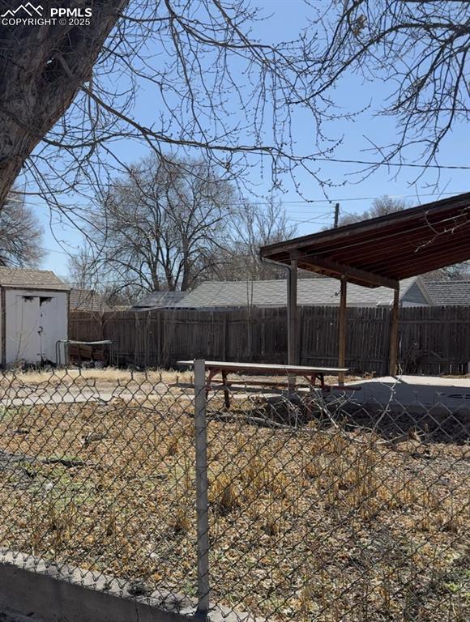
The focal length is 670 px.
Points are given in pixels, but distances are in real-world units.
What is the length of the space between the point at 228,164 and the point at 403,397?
20.9 feet

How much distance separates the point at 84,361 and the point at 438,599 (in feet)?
69.8

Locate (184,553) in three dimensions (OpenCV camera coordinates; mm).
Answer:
(-291, 1392, 3820)

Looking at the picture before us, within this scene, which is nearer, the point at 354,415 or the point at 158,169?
the point at 158,169

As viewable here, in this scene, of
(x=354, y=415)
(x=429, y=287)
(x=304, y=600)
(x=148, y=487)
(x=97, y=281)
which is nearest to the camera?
(x=304, y=600)

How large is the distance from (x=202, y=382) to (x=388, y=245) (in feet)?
31.6

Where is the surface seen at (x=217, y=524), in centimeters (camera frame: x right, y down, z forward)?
(-10, 121, 378)

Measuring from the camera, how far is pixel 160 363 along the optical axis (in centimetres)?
2238

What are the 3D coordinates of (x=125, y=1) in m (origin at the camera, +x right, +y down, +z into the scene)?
(-0.84, -2.37, 5.09)

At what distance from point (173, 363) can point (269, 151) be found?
1711 centimetres

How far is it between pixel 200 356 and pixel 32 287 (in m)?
5.72

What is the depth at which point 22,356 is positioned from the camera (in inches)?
806

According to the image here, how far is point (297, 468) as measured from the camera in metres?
5.69

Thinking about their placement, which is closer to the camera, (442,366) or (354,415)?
(354,415)

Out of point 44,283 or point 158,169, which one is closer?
point 158,169

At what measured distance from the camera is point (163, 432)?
7.43m

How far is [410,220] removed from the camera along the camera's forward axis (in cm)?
1033

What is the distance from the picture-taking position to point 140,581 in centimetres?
328

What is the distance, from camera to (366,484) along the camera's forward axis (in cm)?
448

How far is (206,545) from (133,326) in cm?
2045

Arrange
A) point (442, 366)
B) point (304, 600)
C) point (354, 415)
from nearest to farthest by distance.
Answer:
point (304, 600)
point (354, 415)
point (442, 366)

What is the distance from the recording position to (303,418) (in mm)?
9281

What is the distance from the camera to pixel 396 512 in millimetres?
4461
